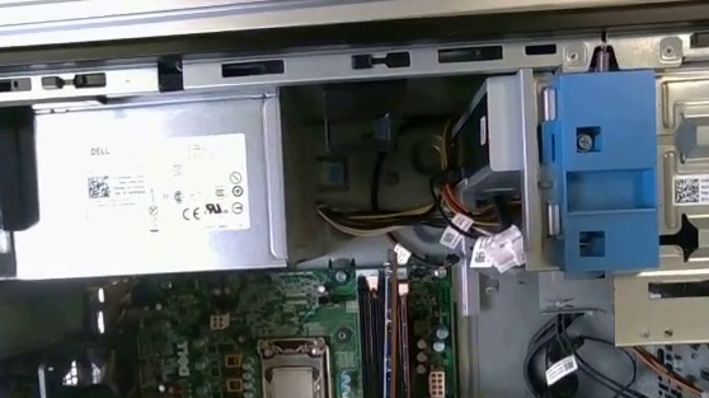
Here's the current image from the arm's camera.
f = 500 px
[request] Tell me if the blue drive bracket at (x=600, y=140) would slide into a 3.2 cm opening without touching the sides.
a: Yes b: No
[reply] b
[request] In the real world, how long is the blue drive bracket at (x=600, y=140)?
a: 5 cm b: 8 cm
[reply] b
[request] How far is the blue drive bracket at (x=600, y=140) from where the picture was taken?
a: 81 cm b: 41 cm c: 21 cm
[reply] c
